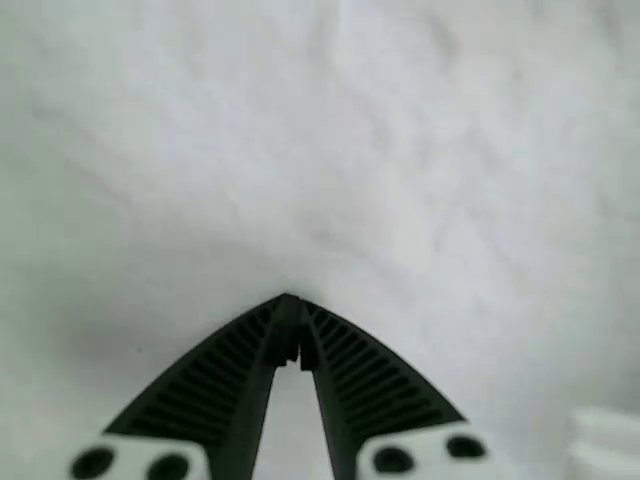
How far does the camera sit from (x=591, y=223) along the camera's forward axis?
0.10m

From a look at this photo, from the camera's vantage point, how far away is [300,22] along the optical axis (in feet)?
0.31

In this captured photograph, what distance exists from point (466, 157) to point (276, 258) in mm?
50

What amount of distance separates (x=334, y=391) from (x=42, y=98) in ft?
0.29

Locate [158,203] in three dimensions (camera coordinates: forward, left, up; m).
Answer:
(0.107, 0.038, 0.009)

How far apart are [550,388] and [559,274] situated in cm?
3.2

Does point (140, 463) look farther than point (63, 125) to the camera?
No

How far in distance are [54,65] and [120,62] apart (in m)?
0.01

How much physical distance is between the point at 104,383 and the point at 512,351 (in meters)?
0.11

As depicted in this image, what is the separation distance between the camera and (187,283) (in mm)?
113

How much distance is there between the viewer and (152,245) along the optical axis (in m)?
0.11

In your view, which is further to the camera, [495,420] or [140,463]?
[495,420]

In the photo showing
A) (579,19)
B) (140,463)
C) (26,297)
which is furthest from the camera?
(26,297)

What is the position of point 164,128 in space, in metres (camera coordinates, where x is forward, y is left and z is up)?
(0.102, 0.035, 0.025)

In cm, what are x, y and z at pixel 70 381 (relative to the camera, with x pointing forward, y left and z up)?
(12.2, 6.7, -3.8)

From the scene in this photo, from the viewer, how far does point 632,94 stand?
0.10m

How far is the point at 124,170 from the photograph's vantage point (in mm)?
105

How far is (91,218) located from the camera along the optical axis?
10.8cm

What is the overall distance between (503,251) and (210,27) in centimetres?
8.3

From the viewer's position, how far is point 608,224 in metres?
0.10

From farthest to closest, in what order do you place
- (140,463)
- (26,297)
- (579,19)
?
(26,297)
(579,19)
(140,463)

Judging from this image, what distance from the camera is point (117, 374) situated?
0.12 meters

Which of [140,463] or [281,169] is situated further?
[281,169]
